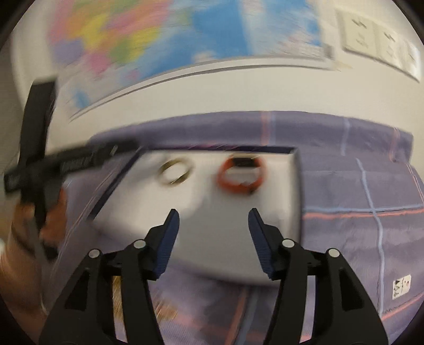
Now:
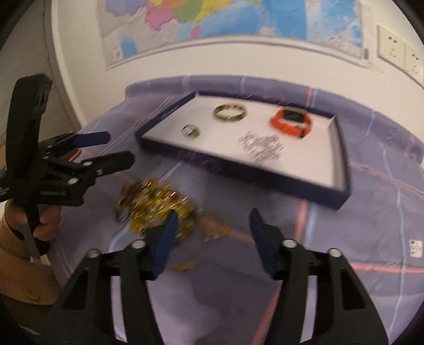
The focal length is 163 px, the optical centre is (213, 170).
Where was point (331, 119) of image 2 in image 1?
[290, 154]
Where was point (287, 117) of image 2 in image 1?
[238, 164]
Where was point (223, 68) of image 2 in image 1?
[169, 109]
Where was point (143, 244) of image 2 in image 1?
on the gripper
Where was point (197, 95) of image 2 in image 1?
[145, 150]
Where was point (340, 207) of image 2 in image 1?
hidden
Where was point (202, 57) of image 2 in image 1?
[146, 102]
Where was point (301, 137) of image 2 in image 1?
[251, 192]
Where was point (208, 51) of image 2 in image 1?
[151, 94]
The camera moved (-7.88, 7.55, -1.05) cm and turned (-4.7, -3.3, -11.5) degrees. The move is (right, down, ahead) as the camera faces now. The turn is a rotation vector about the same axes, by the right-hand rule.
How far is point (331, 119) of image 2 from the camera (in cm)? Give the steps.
In image 1: (290, 154)
Lens distortion: too large to triangulate
Depth ≈ 23.0 cm
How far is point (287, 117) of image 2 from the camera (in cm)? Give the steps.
In image 1: (238, 164)
Lens distortion: too large to triangulate
Depth ≈ 25.8 cm
